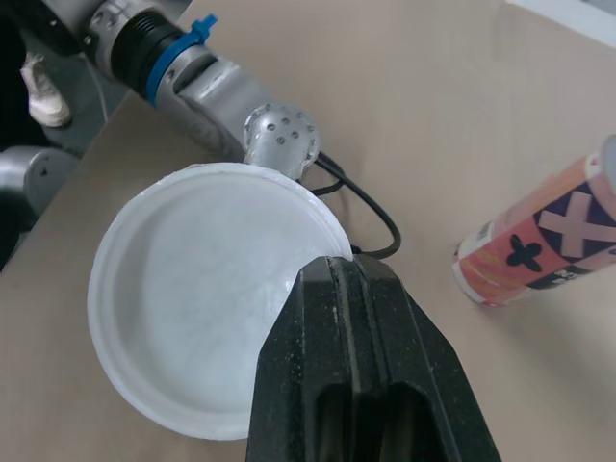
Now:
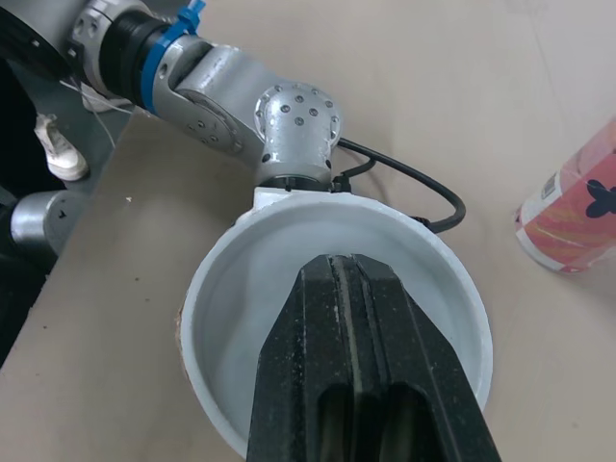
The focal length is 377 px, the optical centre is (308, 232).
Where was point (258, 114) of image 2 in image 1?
[246, 127]
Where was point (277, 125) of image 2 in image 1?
[261, 140]
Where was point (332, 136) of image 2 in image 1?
[308, 157]
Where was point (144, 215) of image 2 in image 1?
[125, 194]
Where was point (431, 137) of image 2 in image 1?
[398, 165]
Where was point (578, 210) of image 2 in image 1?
[501, 257]
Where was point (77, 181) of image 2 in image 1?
[57, 128]
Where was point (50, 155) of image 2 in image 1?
[32, 97]
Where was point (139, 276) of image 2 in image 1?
hidden
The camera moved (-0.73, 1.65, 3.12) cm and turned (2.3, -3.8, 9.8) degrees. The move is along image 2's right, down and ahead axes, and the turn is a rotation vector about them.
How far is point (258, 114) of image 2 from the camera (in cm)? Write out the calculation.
Same point in image 1: (246, 127)
Lens distortion: small
Without the rotation = (246, 127) rotated by (-2.3, 3.8, -9.8) degrees = (257, 154)
Parallax in y = 154 - 114 = 40 px
Pixels from centre = 154 - 232 = -78 px
Depth = (focal length × move down - pixels from centre × move ahead) / parallax = (377 × 1.65 - (-78) × 3.12) / 40 = (622.05 - (-243.36)) / 40 = 865.41 / 40 = 21.6 cm
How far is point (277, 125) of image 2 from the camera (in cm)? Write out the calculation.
Same point in image 1: (261, 140)
Lens distortion: small
Without the rotation = (261, 140) rotated by (-2.3, 3.8, -9.8) degrees = (273, 163)
Parallax in y = 163 - 125 = 38 px
Pixels from centre = 163 - 232 = -69 px
Depth = (focal length × move down - pixels from centre × move ahead) / parallax = (377 × 1.65 - (-69) × 3.12) / 38 = (622.05 - (-215.28)) / 38 = 837.33 / 38 = 22.0 cm
